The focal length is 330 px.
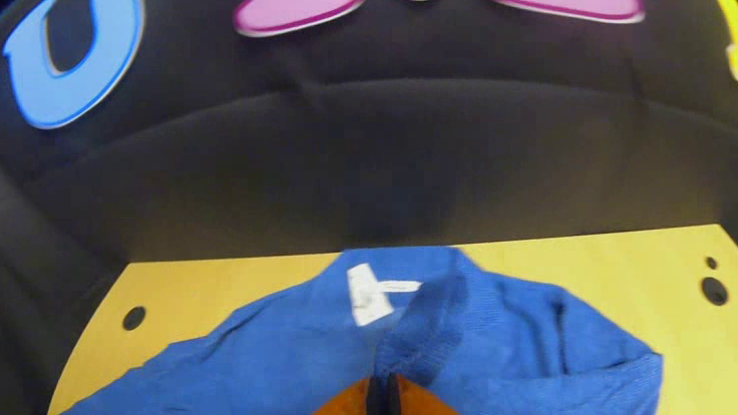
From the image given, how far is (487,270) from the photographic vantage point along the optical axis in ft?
1.218

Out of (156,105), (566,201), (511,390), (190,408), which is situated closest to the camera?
(511,390)

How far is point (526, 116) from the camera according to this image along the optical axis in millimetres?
277

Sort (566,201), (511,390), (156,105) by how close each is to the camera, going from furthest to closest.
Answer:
(566,201) > (156,105) > (511,390)

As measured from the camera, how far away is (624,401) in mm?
162

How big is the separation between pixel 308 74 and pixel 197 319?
37.7cm

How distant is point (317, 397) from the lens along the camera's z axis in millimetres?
247

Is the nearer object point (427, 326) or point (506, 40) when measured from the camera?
point (506, 40)

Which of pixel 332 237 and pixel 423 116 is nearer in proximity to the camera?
pixel 423 116

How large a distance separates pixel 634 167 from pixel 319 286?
429 millimetres

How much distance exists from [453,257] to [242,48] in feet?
1.130

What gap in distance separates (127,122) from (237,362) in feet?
1.178

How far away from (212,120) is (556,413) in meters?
0.461

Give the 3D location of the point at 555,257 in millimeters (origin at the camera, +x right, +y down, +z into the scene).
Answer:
(241, 66, 361)

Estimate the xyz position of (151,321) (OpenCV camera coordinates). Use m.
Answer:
(-0.340, 0.184, 0.382)

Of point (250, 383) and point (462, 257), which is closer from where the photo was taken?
point (250, 383)

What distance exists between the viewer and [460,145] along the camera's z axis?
31.2 cm

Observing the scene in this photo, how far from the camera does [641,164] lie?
282 mm

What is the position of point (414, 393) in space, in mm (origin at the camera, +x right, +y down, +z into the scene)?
(19, 88, 112)

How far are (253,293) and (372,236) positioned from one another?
0.188m

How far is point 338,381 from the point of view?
0.261 meters

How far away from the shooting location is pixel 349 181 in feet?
1.180

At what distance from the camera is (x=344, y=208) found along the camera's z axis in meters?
0.389
